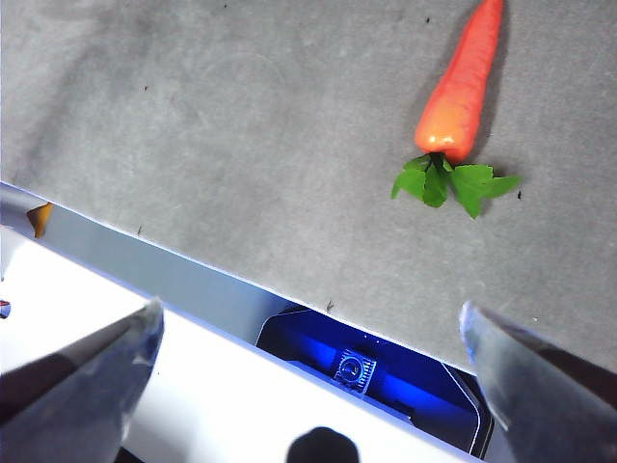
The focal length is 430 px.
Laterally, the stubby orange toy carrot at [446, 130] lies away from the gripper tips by 90 millimeters right.
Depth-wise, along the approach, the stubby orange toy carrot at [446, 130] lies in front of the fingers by 189 millimeters.
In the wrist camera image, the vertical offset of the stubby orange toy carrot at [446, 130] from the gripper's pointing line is 28 millimeters up.
